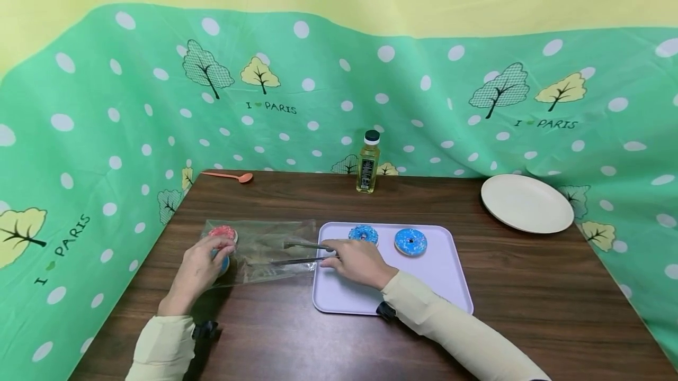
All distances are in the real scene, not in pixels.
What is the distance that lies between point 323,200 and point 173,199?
394 mm

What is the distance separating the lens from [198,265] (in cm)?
41.6

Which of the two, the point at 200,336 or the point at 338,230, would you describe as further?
the point at 338,230

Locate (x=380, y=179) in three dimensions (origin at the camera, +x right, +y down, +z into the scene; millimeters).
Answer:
(146, -40, 720)

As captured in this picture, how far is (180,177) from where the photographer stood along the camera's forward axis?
664mm

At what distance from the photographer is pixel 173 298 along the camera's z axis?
385mm

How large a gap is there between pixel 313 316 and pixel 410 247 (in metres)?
0.247

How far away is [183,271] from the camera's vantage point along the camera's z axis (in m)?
0.414

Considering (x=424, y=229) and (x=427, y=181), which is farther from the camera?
(x=427, y=181)

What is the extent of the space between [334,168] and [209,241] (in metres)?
0.387

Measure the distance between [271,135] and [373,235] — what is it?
14.56 inches

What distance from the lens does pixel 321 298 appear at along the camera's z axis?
1.597 feet

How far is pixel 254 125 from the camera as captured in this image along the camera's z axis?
60.2 centimetres

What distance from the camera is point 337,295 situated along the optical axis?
0.489 m

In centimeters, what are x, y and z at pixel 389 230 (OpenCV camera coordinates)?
(13.4, 9.8, 55.8)

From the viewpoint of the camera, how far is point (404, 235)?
548mm

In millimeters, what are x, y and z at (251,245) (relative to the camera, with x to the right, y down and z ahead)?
(-186, 143, 582)

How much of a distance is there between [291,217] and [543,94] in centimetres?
60.7

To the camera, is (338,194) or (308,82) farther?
(338,194)

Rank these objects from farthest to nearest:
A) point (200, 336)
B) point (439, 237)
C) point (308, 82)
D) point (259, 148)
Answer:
1. point (259, 148)
2. point (439, 237)
3. point (308, 82)
4. point (200, 336)

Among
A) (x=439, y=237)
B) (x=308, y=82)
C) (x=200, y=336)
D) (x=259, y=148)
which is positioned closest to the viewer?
(x=200, y=336)

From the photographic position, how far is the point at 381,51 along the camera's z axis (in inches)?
14.97

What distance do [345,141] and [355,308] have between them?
41.6cm
